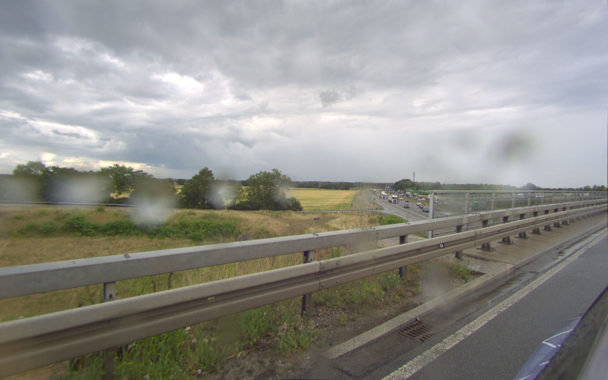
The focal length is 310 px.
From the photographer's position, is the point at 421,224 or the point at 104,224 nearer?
the point at 421,224

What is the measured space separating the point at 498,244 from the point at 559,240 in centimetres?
234

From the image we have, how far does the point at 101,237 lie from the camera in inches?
2668

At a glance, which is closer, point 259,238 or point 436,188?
point 436,188

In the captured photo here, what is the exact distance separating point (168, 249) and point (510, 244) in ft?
193

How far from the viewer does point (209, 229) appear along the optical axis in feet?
235

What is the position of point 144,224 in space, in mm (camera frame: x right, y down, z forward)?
(-36114, 8474, 73075)

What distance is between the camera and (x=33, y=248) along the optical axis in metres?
56.7

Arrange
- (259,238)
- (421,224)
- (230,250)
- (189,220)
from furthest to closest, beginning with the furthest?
(189,220)
(259,238)
(230,250)
(421,224)

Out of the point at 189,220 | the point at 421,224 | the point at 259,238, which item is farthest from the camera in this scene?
the point at 189,220

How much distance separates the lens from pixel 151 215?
7871cm

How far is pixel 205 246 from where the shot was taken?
6207 centimetres

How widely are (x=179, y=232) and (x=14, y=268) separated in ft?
101

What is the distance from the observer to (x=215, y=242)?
64.6m

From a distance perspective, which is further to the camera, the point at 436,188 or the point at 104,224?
the point at 104,224

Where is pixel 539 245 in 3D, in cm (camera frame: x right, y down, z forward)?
(571, 135, 750)

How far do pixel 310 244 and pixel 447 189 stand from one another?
161 feet

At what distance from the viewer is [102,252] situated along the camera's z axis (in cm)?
5496

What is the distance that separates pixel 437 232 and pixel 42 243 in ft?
251

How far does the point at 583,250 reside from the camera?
24.5ft

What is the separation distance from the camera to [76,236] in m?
68.5

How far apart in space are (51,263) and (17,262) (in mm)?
5154

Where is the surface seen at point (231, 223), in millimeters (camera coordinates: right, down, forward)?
(-15225, 8061, 70306)
